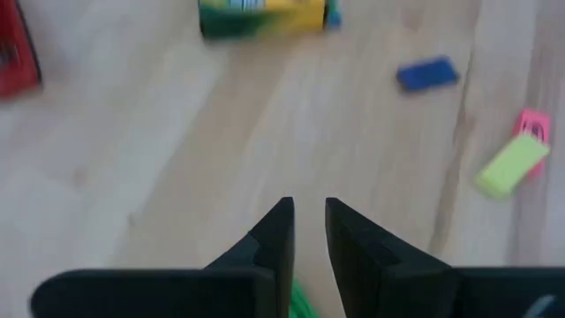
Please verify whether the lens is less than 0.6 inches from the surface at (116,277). nope
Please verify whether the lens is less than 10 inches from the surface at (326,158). yep
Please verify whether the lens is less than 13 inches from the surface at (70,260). yep
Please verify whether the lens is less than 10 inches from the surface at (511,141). yep
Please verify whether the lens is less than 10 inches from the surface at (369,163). yep
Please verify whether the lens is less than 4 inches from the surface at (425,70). nope
